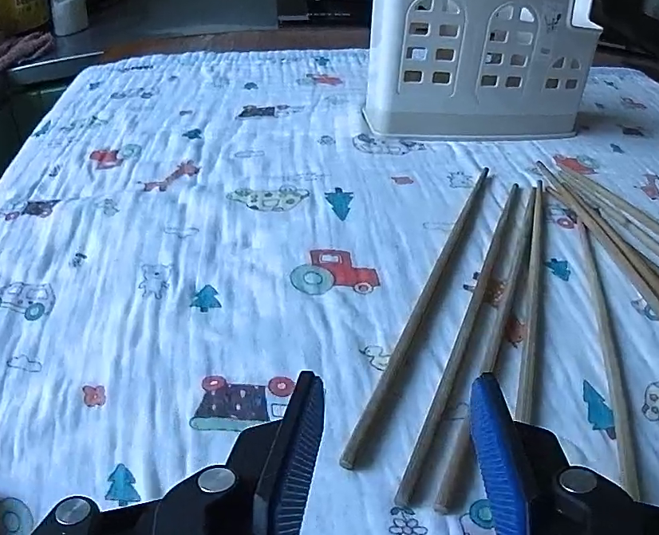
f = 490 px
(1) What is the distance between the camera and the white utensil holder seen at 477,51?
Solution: 333 mm
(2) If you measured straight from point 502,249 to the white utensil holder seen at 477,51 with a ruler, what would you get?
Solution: 163 mm
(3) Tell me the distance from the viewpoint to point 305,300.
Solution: 248 mm
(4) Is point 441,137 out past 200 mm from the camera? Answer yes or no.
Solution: yes
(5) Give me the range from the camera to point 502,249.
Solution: 278 mm
